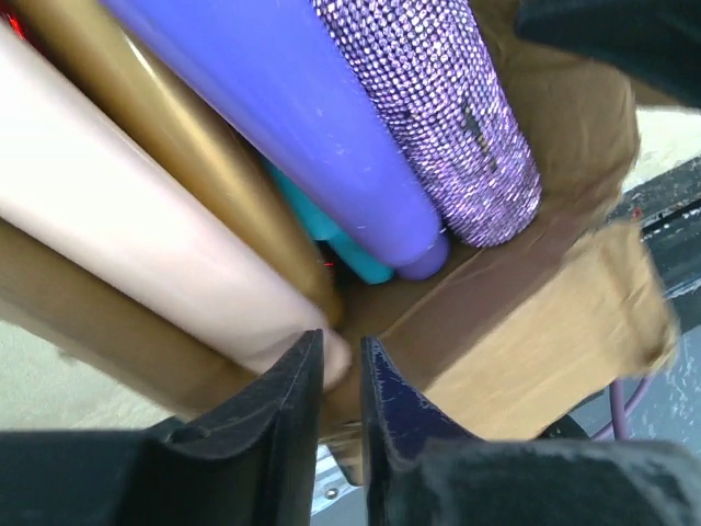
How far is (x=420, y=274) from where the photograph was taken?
175mm

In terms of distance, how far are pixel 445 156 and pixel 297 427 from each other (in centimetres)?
9.0

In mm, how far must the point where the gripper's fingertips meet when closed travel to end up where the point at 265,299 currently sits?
27

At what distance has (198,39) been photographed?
0.307ft

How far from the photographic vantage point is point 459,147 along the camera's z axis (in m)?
0.138

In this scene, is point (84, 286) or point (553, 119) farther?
point (553, 119)

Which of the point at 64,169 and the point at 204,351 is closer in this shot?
the point at 64,169

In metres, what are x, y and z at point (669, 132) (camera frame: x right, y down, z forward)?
(0.213, -0.087, 0.306)

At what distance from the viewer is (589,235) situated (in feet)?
0.481

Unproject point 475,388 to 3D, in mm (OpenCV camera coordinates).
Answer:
(42, 42, 156)

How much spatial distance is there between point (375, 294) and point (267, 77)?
10.7 centimetres

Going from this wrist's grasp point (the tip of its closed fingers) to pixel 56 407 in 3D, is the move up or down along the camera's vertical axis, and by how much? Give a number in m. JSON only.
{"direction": "down", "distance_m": 0.055}

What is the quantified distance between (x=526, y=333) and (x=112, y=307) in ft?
0.405

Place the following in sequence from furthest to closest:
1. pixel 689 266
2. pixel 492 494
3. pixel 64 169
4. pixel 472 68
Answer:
pixel 689 266, pixel 472 68, pixel 64 169, pixel 492 494

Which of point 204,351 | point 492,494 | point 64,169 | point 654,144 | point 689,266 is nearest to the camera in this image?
point 492,494

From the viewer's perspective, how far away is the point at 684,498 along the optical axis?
0.030 meters

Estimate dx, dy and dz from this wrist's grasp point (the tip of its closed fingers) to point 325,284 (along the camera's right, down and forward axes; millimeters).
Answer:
(-6, -17, 27)

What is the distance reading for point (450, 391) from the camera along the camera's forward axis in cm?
15.2

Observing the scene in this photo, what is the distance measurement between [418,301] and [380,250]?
28 millimetres

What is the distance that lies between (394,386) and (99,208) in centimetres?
7.8

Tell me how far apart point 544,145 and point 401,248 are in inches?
2.36

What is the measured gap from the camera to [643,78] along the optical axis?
12.4cm

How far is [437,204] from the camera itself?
0.157 metres

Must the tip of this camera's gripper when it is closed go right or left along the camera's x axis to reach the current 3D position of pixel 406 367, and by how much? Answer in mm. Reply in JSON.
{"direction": "right", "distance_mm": 22}

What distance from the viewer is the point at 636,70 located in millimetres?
123

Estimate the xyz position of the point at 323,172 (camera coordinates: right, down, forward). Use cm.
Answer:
(-0.7, -2.4, 12.6)
